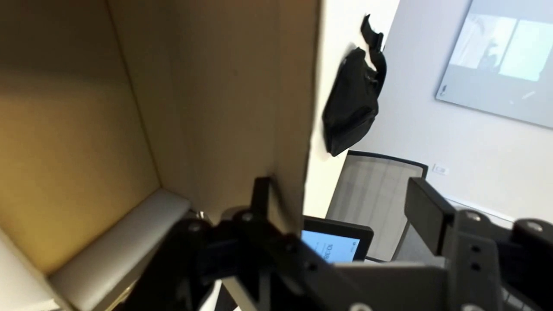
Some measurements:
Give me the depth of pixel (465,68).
~2.55 m
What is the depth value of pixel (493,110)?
~2.47 m
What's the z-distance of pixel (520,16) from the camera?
~2.34 m
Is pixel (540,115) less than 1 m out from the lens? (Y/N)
N
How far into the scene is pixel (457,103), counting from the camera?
~2.60 m
